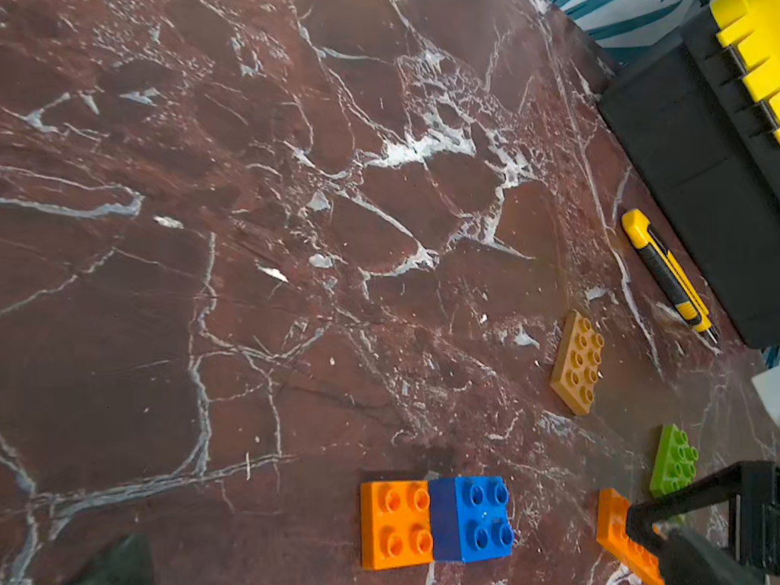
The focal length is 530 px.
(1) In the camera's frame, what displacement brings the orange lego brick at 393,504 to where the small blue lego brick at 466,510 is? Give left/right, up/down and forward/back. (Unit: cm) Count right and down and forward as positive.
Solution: +3.2, +0.4, +0.3
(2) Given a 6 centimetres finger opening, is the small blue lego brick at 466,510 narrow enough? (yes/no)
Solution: Yes
